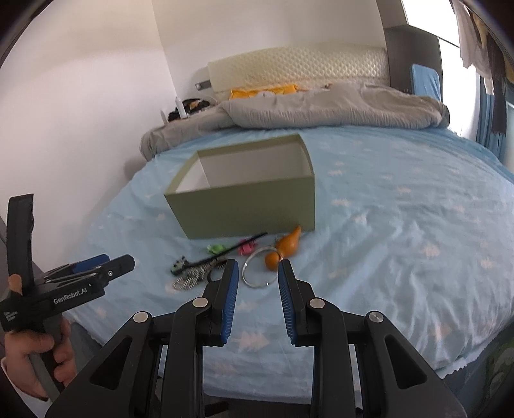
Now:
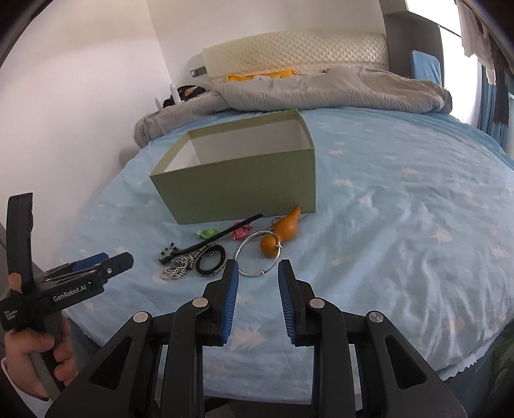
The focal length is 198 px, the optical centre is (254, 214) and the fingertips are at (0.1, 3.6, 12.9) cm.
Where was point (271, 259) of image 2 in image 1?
[274, 273]
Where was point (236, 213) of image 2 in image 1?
[243, 231]
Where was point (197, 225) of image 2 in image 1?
[207, 241]
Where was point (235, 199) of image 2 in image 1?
[242, 219]
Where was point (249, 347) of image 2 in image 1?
[254, 348]
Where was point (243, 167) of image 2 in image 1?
[251, 191]
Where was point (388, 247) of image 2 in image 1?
[380, 262]
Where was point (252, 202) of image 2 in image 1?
[258, 221]
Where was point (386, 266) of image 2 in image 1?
[377, 279]
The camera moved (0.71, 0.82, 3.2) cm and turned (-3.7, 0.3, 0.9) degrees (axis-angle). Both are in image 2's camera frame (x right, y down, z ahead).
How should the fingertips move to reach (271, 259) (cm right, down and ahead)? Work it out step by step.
In image 1: (274, 273)
Lens distortion: small
With the camera's turn undone = (274, 273) rotated by (3.7, -0.3, -0.9) degrees = (273, 259)
Disparity in x = 273 − 271 = 2 px, too small to triangulate
Depth by eye ≈ 24.1 cm
Right of the camera ≈ 2.0 cm
Down from the camera ≈ 5.7 cm
From the fingertips = (right, down, depth) − fingertips = (2.0, 5.7, 24.1) − (0.1, 3.6, 12.9) = (1.9, 2.1, 11.2) cm
Between the fingers? no
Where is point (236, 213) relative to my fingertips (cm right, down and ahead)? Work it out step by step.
In image 1: (243, 231)
Lens distortion: small
With the camera's turn undone = (243, 231) rotated by (3.7, -0.3, -0.9) degrees = (242, 218)
Disparity in x = 242 − 236 = 6 px, too small to triangulate
Depth by eye ≈ 30.3 cm
Right of the camera = (x − centre x) × depth ÷ focal length = (236 − 254) × 30.3 ÷ 198 = -2.8 cm
Down from the camera = (y − centre y) × depth ÷ focal length = (213 − 214) × 30.3 ÷ 198 = -0.2 cm
From the fingertips = (right, down, depth) − fingertips = (-2.8, -0.2, 30.3) − (0.1, 3.6, 12.9) = (-2.9, -3.8, 17.4) cm
Between the fingers? no
